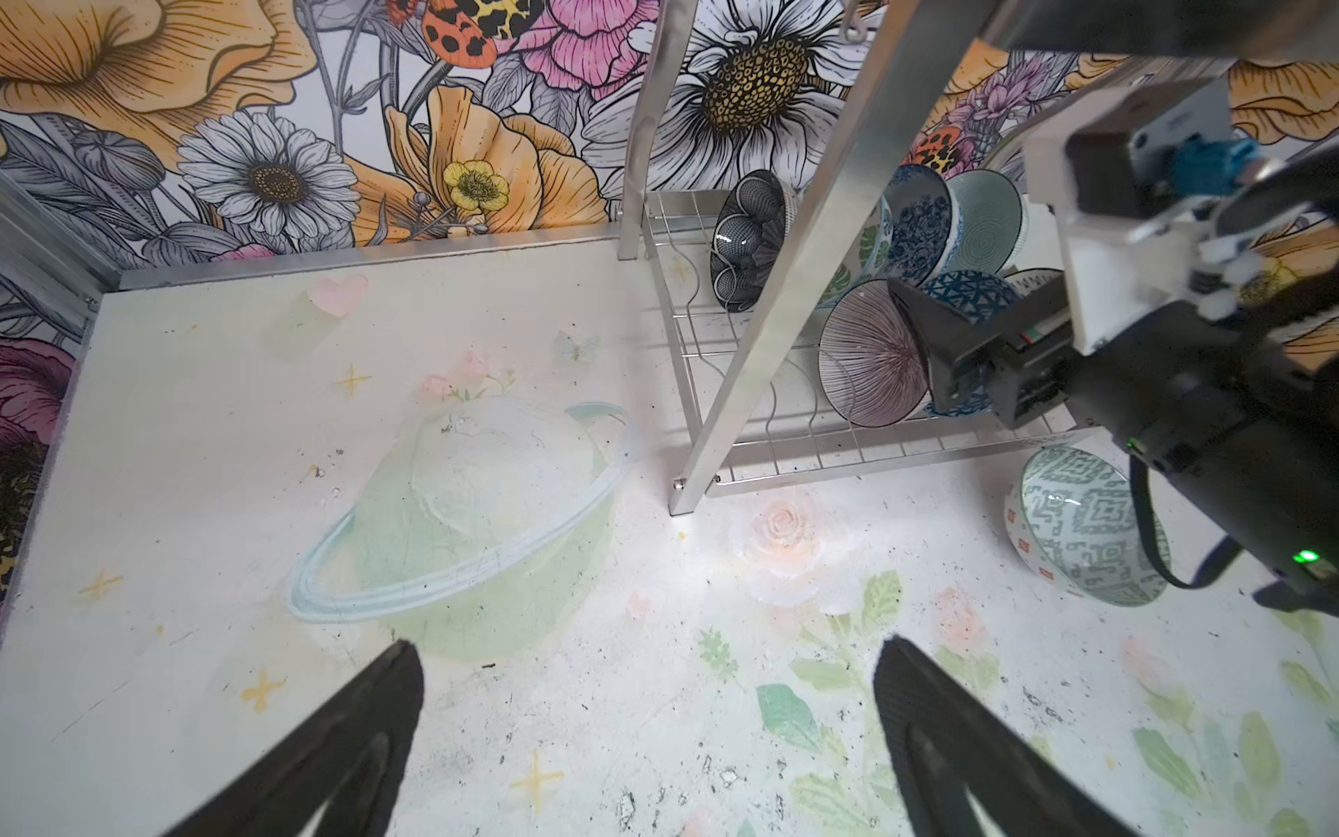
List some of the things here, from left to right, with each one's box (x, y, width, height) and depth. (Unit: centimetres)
1. black patterned bowl: [710, 169, 88, 143]; 45.4 cm
2. blue patterned bowl: [869, 165, 91, 121]; 47.2 cm
3. blue patterned bowl: [1004, 446, 163, 160]; 41.4 cm

